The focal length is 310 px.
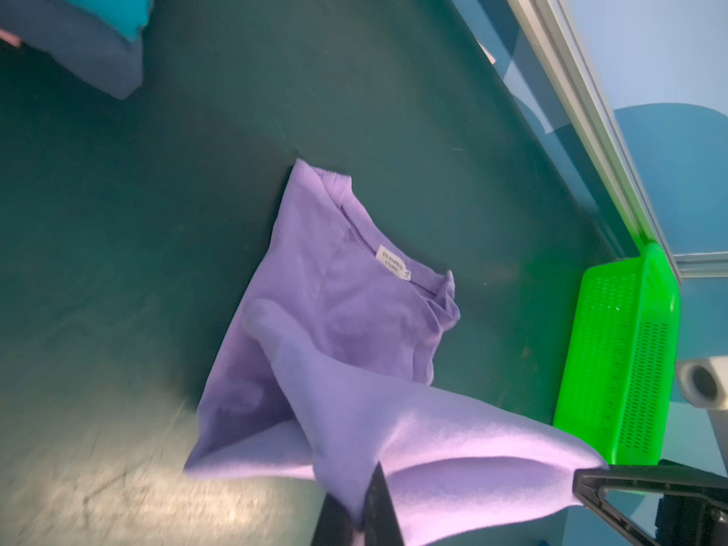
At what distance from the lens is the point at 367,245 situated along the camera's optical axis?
0.285 metres

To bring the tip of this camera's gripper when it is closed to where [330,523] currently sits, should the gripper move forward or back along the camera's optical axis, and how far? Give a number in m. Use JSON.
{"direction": "back", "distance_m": 0.027}

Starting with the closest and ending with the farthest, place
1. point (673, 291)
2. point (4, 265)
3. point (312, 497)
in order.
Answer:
point (4, 265) < point (312, 497) < point (673, 291)

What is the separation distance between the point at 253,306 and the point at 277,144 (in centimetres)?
11.8

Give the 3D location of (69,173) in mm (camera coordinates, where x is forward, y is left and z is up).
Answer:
(168, 166, 53)

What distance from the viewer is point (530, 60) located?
398mm

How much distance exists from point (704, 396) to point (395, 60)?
0.342m

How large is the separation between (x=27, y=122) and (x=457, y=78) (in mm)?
372

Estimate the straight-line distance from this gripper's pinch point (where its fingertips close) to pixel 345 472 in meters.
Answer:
0.011

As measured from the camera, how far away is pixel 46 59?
16.3cm

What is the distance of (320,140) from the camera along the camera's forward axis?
0.258 metres

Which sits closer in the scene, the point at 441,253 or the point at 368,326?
the point at 368,326

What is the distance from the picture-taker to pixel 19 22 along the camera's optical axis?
131mm

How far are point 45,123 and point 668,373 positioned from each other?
34.77 inches

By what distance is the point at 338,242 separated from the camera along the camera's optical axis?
0.879 feet

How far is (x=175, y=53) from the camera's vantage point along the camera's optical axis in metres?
0.197

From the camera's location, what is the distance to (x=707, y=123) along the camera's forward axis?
405mm

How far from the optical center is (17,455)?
15.8cm

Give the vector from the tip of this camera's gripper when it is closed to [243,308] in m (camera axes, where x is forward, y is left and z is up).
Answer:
(0.129, 0.085, 0.028)

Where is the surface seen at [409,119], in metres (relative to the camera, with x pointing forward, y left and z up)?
(0.316, -0.046, 0.146)

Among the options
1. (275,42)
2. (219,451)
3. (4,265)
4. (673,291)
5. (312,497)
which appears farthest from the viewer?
(673,291)

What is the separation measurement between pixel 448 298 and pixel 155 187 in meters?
0.283

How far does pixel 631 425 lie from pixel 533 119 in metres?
0.546

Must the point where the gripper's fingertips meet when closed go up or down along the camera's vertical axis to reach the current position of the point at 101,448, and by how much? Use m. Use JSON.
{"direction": "down", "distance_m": 0.047}

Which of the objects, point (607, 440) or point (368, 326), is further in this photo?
point (607, 440)

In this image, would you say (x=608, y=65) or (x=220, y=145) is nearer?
(x=220, y=145)

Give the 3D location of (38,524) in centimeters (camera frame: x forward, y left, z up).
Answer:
(16.4, 18.4, -13.3)
